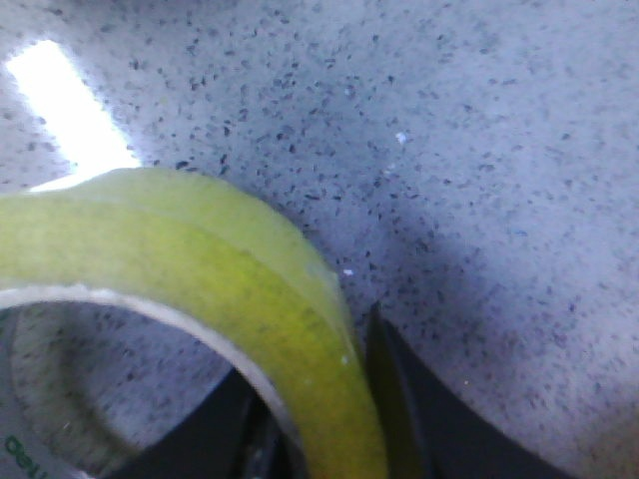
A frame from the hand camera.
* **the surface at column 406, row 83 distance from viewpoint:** 16.5 centimeters
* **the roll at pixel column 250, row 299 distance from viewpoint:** 8.0 centimeters
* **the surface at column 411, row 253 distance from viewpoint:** 16.9 centimeters
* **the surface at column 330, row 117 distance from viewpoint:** 16.2 centimeters
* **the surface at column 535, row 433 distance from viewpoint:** 18.1 centimeters
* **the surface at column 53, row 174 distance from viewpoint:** 15.0 centimeters
